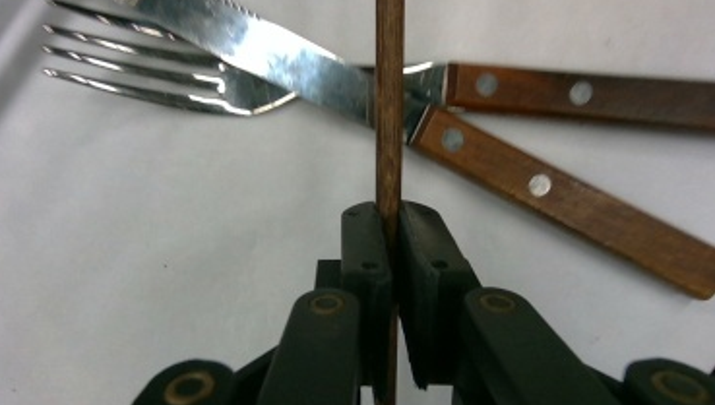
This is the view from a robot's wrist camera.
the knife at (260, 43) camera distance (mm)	120
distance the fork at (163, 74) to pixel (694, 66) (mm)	161
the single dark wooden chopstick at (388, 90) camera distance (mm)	85
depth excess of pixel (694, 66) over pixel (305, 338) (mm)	68
